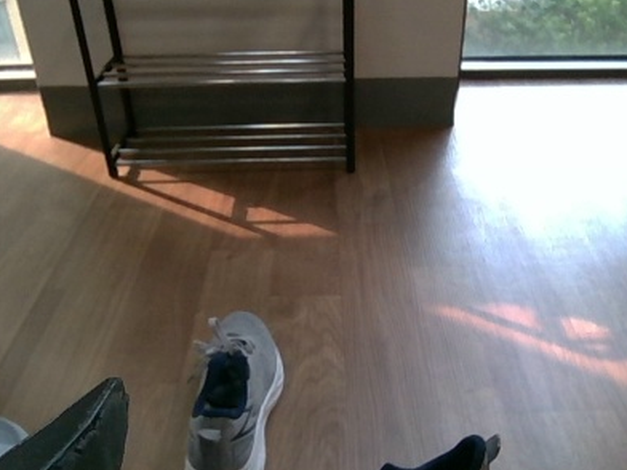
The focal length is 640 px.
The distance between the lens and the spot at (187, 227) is 111.4cm.
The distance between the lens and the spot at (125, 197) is 121.9cm.
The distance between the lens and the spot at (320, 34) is 133.6cm.
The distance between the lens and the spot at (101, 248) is 106.4cm.
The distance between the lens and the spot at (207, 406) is 63.3cm.
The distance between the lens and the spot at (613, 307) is 89.1cm.
